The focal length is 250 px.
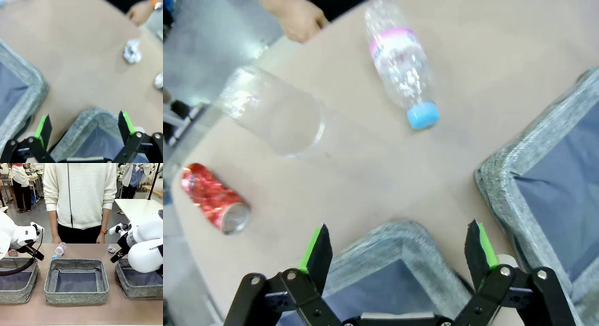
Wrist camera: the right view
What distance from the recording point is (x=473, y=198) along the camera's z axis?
0.844 feet

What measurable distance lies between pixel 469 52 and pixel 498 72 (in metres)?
0.045

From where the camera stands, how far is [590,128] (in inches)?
9.09

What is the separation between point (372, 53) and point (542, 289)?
0.271m

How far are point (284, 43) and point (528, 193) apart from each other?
67.26 inches

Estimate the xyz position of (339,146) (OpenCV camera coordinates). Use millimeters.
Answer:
(-53, -25, 293)

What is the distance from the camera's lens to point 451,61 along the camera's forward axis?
0.921ft

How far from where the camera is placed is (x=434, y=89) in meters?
0.280

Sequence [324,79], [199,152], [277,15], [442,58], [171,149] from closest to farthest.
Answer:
1. [442,58]
2. [324,79]
3. [199,152]
4. [277,15]
5. [171,149]

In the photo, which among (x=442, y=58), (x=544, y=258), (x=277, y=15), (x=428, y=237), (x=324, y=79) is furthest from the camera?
(x=277, y=15)

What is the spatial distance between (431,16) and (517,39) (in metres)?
0.124

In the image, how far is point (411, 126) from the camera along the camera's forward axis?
280 millimetres

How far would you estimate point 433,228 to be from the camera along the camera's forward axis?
0.262 m

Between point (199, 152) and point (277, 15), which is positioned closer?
point (199, 152)

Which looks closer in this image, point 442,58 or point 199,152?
point 442,58

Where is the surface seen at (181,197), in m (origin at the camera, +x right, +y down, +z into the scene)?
(-0.369, 0.057, 0.339)

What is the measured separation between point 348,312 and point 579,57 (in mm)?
464

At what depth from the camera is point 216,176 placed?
32.5 centimetres

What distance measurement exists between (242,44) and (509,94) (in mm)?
1974

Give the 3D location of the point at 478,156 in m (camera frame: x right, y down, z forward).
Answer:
(0.105, -0.011, 0.262)

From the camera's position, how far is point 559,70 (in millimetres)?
253

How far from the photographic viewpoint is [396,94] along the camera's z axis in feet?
0.875
